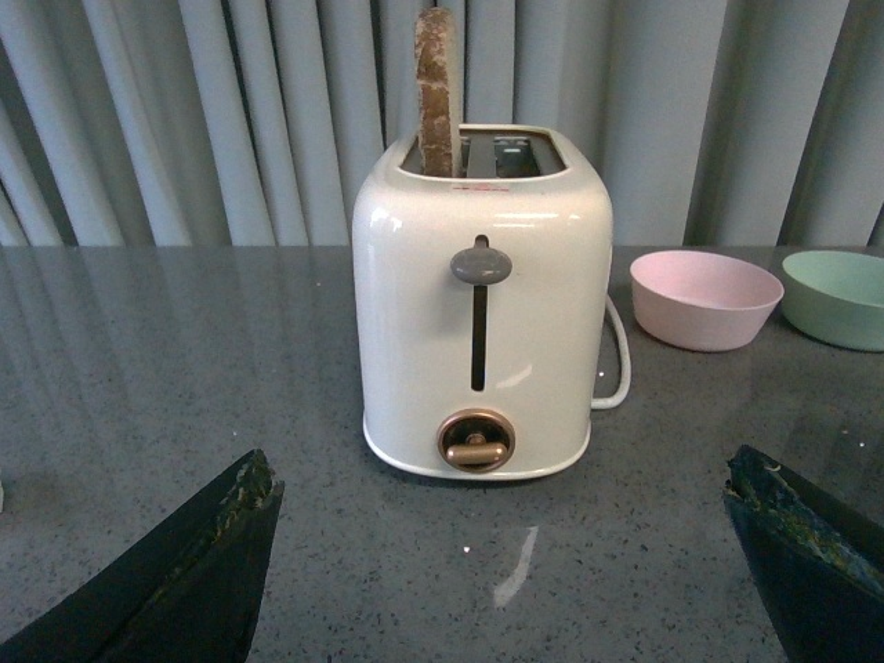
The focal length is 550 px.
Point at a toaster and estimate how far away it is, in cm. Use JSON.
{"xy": [484, 265], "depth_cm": 21.5}
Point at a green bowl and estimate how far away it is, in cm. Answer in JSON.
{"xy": [833, 300], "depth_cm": 41.6}
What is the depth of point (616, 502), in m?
0.29
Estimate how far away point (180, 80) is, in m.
0.57
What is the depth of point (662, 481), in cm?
30.8
